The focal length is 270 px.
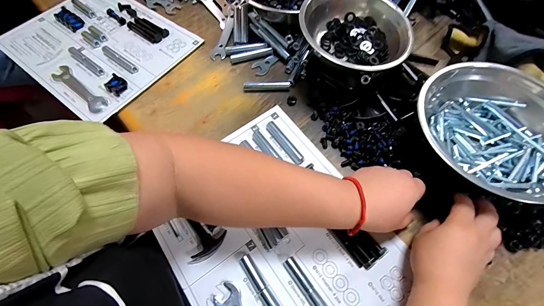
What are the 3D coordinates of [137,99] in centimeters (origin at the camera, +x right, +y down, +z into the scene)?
(-25.5, -10.3, 52.1)

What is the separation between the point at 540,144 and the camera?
371 mm

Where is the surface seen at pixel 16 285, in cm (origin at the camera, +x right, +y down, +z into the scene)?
(-14.4, 7.4, 15.8)

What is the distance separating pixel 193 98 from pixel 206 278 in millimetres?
314

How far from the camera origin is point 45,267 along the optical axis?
18.0 centimetres

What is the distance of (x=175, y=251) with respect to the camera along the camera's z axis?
1.292ft

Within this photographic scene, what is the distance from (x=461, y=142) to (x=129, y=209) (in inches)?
17.14

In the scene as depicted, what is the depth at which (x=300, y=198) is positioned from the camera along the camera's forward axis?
0.982 feet

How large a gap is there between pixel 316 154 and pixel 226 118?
175 mm

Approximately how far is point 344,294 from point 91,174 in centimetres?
32.7

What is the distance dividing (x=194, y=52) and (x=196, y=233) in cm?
37.3

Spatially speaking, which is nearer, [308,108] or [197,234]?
[197,234]

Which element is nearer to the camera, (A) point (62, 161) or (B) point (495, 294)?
(A) point (62, 161)

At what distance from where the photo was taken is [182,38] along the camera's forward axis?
584 millimetres

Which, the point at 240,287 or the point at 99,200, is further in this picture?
the point at 240,287

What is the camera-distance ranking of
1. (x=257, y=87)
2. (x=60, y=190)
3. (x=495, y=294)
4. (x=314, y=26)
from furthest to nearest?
1. (x=257, y=87)
2. (x=314, y=26)
3. (x=495, y=294)
4. (x=60, y=190)

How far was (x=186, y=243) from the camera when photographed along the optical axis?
0.40m

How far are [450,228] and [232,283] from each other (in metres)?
0.28

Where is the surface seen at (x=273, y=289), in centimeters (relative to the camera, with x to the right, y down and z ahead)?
(0.3, 18.4, 37.1)

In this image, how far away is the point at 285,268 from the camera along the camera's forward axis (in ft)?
1.25

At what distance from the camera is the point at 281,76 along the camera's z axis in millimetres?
540

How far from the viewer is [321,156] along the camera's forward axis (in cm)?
45.5

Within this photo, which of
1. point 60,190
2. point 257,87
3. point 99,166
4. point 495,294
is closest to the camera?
point 60,190
